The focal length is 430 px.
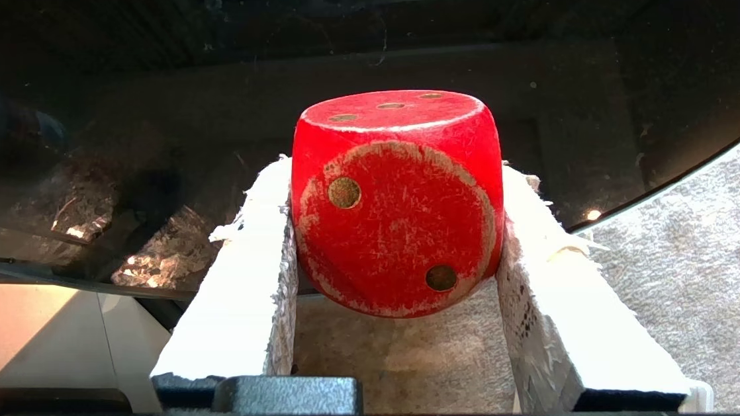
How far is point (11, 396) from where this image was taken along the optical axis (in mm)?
368

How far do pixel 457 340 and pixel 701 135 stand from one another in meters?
0.464

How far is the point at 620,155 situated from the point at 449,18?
0.114 m

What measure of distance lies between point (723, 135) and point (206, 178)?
0.872 feet

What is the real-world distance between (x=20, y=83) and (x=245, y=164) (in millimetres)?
129

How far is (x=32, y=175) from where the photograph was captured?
0.212 meters

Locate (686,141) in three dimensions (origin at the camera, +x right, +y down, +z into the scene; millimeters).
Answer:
(163, -34, 221)

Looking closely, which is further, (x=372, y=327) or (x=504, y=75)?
(x=372, y=327)

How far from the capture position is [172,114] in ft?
0.713

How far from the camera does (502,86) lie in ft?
0.738

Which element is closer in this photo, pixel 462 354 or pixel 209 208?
pixel 209 208

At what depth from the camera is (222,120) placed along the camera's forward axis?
0.220 meters

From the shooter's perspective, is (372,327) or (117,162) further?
(372,327)

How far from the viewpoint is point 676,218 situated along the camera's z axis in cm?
65.6

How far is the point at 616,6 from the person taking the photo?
23.2cm

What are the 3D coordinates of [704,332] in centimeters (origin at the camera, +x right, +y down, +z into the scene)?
(48.7, 18.2, 63.3)

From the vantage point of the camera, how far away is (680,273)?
645mm

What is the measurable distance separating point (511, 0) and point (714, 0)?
4.28 inches

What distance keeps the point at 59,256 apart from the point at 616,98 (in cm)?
29.6

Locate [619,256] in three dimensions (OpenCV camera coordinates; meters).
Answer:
(0.371, 0.072, 0.645)

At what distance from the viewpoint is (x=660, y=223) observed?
0.654 m
